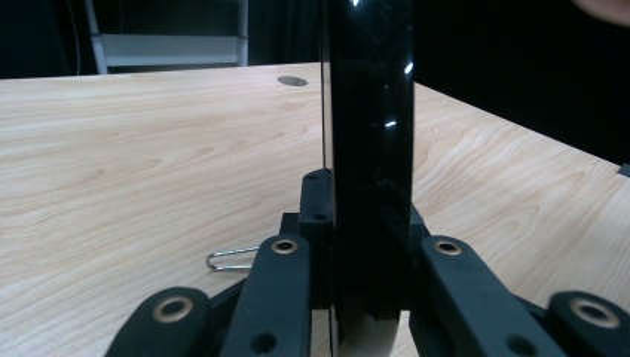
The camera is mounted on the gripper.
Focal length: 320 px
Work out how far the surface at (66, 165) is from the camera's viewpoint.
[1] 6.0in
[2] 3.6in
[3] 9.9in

3

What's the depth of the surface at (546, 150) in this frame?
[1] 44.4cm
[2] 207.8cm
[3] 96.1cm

1

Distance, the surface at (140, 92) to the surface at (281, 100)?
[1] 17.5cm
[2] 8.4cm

1

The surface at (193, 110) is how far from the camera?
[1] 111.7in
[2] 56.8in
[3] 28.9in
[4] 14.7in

4

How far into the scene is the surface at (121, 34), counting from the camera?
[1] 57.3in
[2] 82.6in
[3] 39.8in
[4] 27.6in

1

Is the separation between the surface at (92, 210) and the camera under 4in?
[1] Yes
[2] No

2

